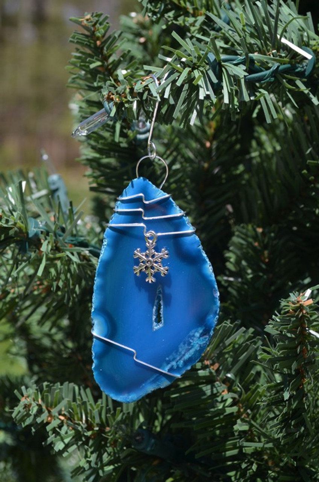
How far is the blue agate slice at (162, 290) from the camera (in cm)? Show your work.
Edges: (138, 177), (138, 399)
Physical size ~ 9.2 cm
Apparent size = 399 - 177 = 222 px
Focal length ~ 1320 px
Depth = focal length * physical size / apparent size = 1320 * 9.2 / 222 = 54.7 cm
